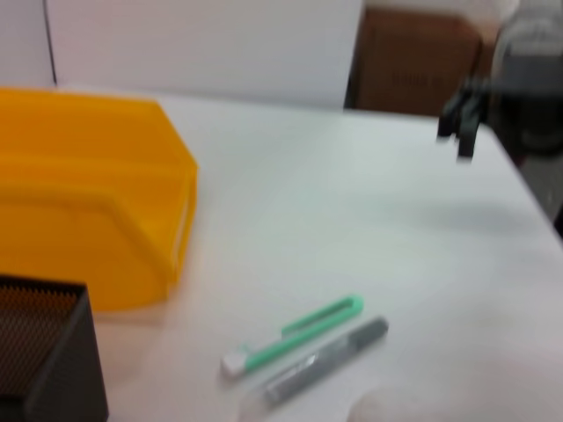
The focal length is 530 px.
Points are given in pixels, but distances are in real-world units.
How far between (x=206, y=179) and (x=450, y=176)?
27.8cm

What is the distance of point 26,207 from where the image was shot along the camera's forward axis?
1.095 feet

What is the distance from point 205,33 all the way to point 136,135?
316 millimetres

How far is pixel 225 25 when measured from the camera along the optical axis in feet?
2.31

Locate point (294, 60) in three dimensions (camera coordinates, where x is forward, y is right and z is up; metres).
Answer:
(0.730, 0.025, 0.209)

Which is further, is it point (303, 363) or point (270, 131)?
point (270, 131)

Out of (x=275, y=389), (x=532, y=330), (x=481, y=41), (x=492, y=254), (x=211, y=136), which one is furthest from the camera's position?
(x=481, y=41)

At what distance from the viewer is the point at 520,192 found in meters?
0.60

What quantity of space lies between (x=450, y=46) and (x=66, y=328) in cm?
242.4

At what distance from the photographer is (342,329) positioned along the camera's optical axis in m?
0.41

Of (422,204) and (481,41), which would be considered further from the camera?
(481,41)

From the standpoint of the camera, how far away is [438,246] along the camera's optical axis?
1.650ft

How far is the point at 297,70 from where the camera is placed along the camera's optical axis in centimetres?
73.9

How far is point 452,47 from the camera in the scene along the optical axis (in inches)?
93.44

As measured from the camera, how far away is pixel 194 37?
2.334ft

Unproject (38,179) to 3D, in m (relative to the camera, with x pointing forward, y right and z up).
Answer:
(0.460, -0.202, 0.029)

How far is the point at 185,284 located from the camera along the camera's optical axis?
17.07 inches

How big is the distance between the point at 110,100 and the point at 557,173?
84.32 inches

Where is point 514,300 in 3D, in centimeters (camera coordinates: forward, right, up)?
(45.2, 19.9, -7.2)

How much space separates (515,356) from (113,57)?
0.60 m

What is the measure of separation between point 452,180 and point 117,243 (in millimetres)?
401

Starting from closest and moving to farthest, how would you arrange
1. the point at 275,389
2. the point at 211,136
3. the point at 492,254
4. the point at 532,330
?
the point at 275,389
the point at 532,330
the point at 492,254
the point at 211,136
